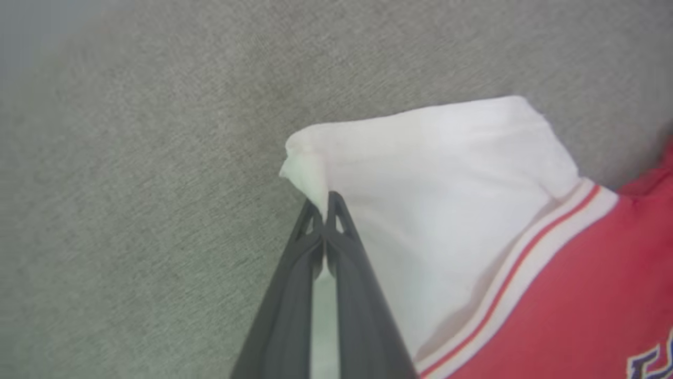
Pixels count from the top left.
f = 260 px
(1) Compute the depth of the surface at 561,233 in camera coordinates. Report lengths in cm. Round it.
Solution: It's 12 centimetres away.
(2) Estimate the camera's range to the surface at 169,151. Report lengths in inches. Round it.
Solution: The depth is 5 inches.
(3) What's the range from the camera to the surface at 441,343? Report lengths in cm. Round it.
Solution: I'd estimate 11 centimetres.
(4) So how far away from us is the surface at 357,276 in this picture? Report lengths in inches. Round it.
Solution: That's 3 inches.
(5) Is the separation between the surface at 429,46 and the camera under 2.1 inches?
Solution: no
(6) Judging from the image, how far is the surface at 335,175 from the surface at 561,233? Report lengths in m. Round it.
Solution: Looks like 0.11 metres.
